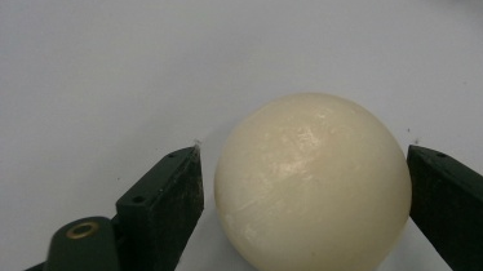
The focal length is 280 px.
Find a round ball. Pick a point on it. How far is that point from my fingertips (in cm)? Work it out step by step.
Where the fingertips would meet: at (297, 165), depth ≈ 11.4 cm
Round ball: at (313, 180), depth ≈ 8.8 cm
Forward = object depth - fingertip depth = 8.8 - 11.4 = -2.6 cm
Right of the fingertips ≈ 0.3 cm
Down from the fingertips ≈ 0.3 cm
Total distance = sqrt(forward^2 + right^2 + down^2) = sqrt((-2.6)^2 + 0.3^2 + 0.3^2) = 2.6 cm
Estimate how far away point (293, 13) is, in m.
0.165
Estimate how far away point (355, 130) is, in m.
0.095
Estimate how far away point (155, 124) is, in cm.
13.6
